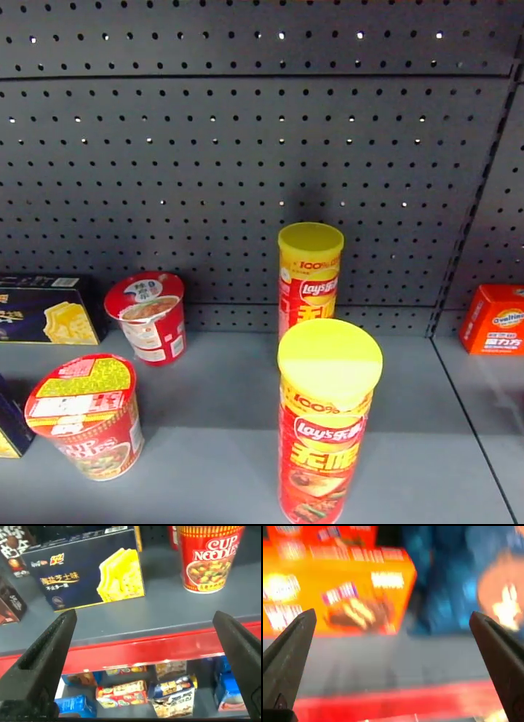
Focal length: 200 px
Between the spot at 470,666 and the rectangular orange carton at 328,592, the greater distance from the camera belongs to the spot at 470,666.
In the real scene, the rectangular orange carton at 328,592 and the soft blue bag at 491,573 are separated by nineteen centimetres, point to point.
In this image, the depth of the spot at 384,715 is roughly twenty-three centimetres.
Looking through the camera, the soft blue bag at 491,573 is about twenty-four centimetres away.
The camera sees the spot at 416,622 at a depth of thirty-one centimetres.
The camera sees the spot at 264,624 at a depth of twenty-three centimetres.
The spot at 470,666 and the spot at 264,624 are twenty-six centimetres apart.
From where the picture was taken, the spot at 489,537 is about twenty-four centimetres away.
